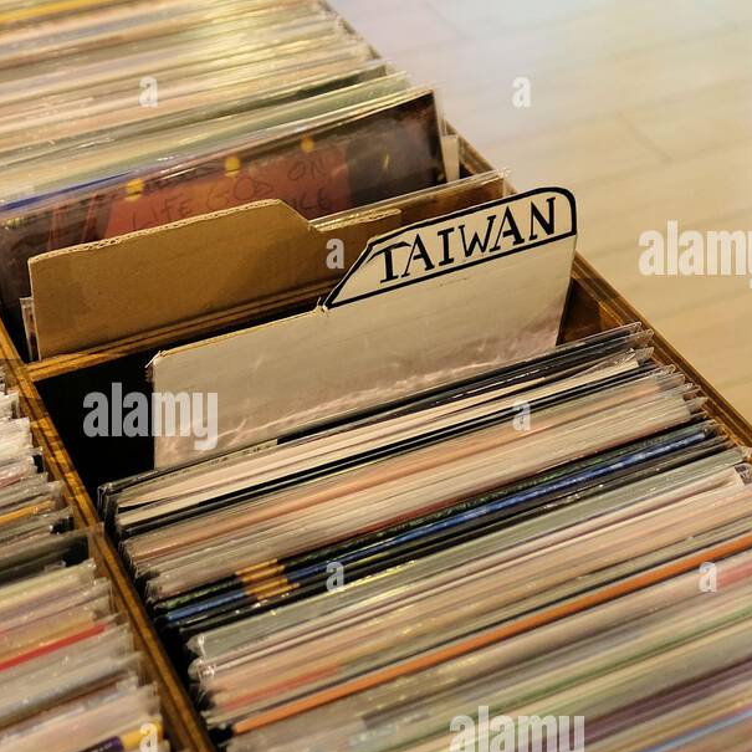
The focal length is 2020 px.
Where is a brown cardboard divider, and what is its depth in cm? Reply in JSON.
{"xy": [213, 264], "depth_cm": 115.0}
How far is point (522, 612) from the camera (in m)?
0.994
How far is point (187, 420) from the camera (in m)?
1.103
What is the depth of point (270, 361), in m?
1.099
